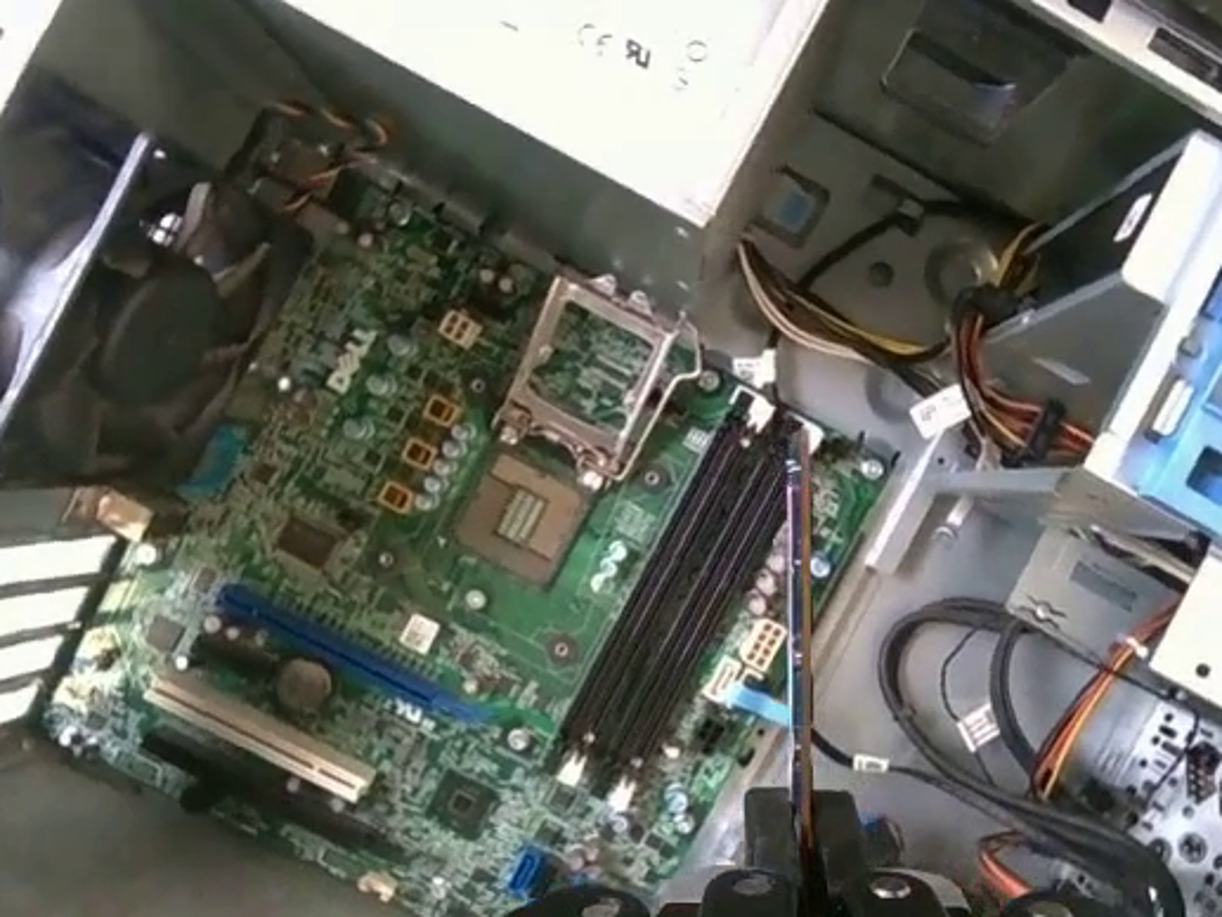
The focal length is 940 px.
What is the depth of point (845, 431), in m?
0.373
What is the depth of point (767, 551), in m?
0.357
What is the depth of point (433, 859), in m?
0.362
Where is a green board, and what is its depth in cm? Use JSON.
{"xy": [339, 419], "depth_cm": 35.1}
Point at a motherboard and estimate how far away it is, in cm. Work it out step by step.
Position in the image: (447, 636)
Edges: (338, 874), (616, 298)
Size in pixels = √((616 - 338)² + (874 - 298)²) = 640 px
Physical size ≈ 24.5 cm
Distance from the camera = focal length × physical size / size in pixels = 940 × 24.5 / 640 = 36.0 cm
